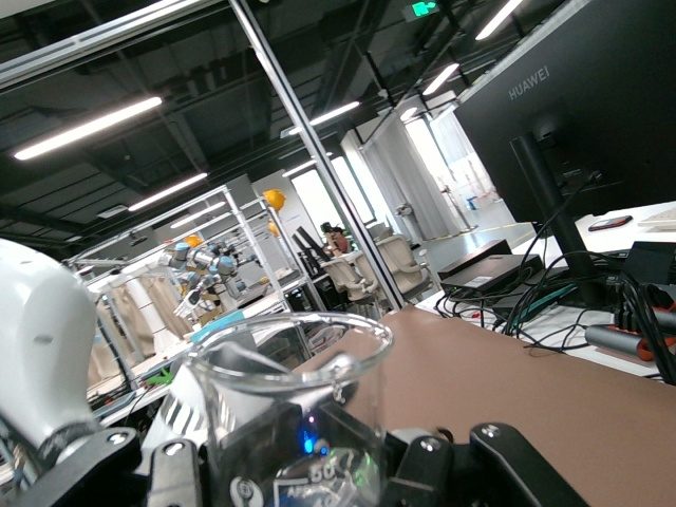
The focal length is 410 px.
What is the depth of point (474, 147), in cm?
96.4
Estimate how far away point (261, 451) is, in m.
0.091
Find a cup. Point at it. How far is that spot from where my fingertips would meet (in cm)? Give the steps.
Where the fingertips would meet: pixel (313, 403), depth ≈ 16.4 cm
Cup: pixel (289, 380), depth ≈ 9.0 cm
Ahead = object depth - fingertip depth = 9.0 - 16.4 = -7.4 cm
Right of the fingertips ≈ 0.0 cm
Down from the fingertips ≈ -3.2 cm
Straight-line distance = √(ahead² + right² + down²) = √((-7.4)² + 0.0² + (-3.2)²) = 8.1 cm
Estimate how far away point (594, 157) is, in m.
0.684
